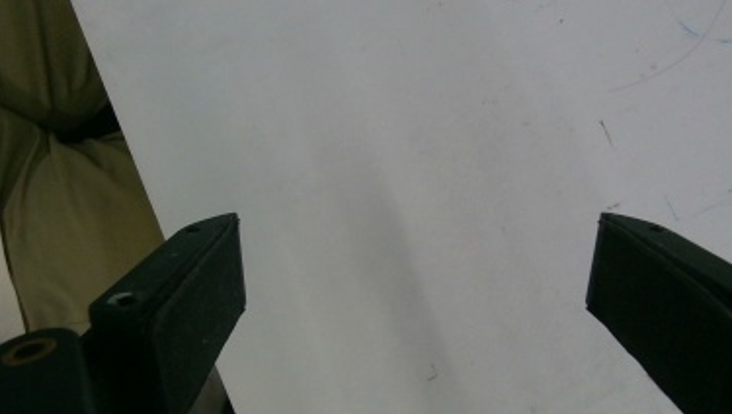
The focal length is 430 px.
> Looking at this photo, is pixel (567, 407) or pixel (77, 61) farther from where the picture was taken?
It's pixel (77, 61).
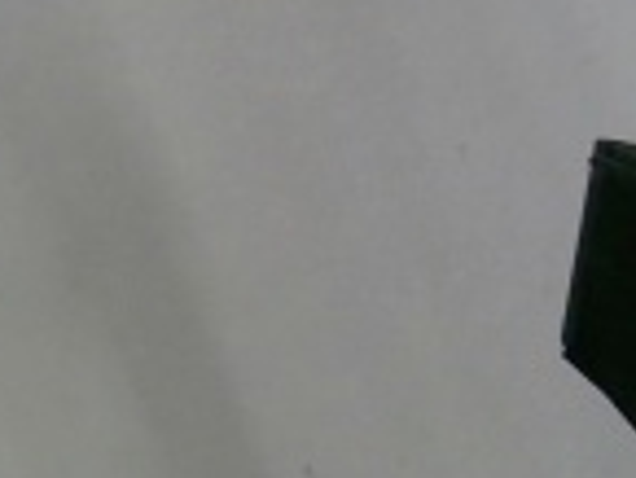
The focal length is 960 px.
> Looking at this photo, is pixel (620, 190) or pixel (335, 164) farther from where the picture was taken?
It's pixel (335, 164).
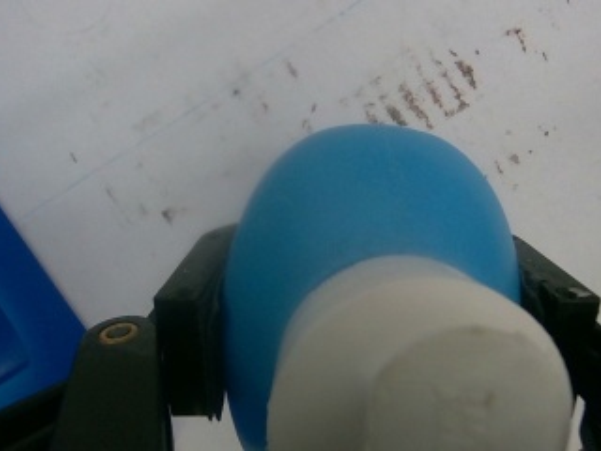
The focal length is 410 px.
> Looking at this photo, is pixel (245, 100) or pixel (211, 386) farther from where the picture was taken?
It's pixel (245, 100).
